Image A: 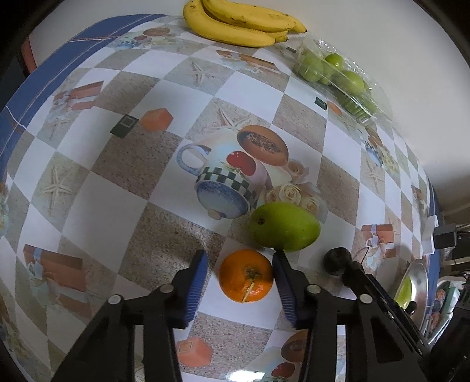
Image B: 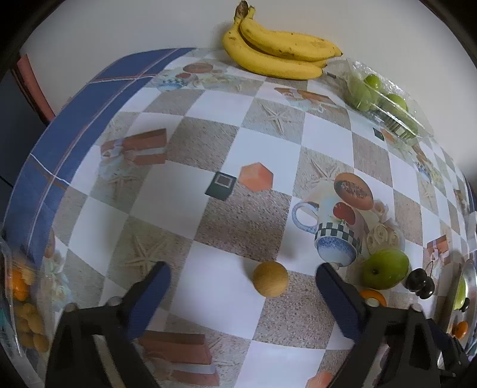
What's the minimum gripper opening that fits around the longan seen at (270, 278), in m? about 0.025 m
